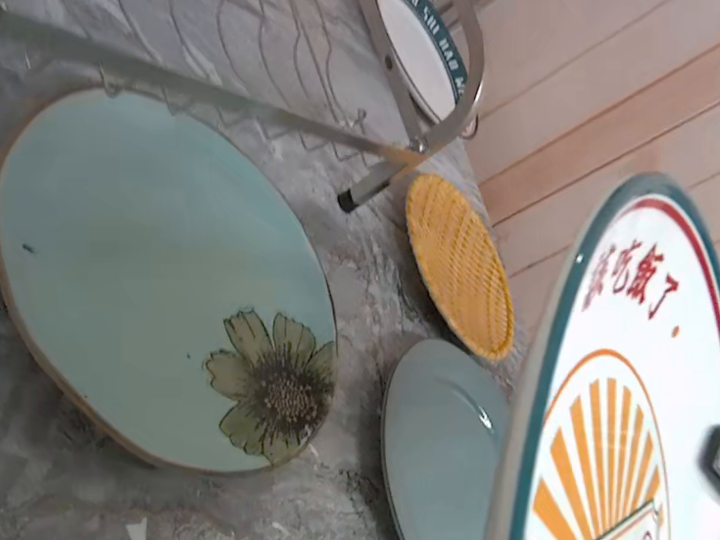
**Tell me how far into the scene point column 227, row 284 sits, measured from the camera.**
The camera is 39 centimeters from point column 227, row 284.

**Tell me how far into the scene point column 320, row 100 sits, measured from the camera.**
The camera is 56 centimeters from point column 320, row 100.

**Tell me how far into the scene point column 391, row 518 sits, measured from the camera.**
The camera is 42 centimeters from point column 391, row 518.

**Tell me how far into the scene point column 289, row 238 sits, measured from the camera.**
The camera is 43 centimeters from point column 289, row 238.

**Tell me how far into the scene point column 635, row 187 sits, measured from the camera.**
The camera is 15 centimeters from point column 635, row 187.

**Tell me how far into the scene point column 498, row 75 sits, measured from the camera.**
The camera is 86 centimeters from point column 498, row 75.

